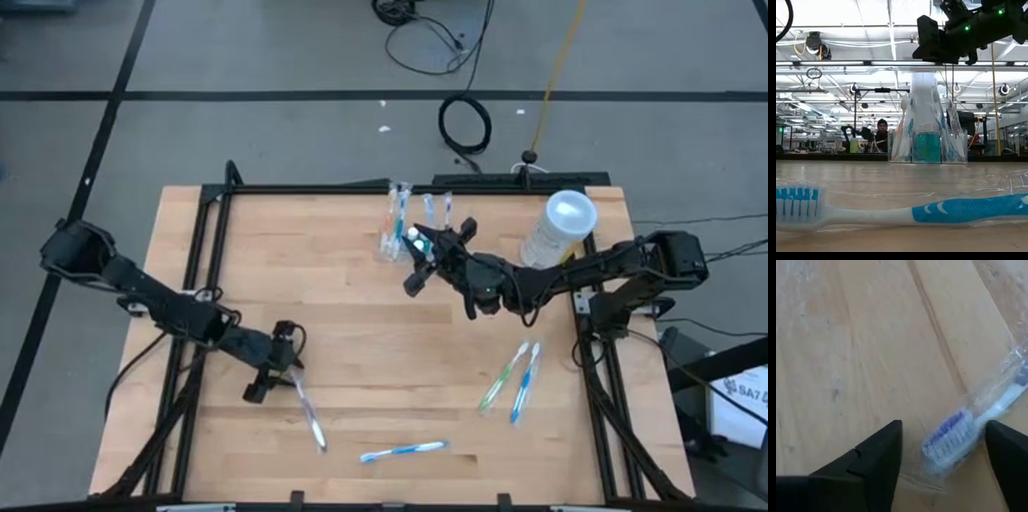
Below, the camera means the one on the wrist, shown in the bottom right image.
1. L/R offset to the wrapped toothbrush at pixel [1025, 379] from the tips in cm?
Close to 4.2 centimeters right.
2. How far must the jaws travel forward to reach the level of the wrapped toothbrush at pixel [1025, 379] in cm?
1.2 centimeters more.
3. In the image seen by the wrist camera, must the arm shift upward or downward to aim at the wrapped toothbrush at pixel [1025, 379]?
Shift up.
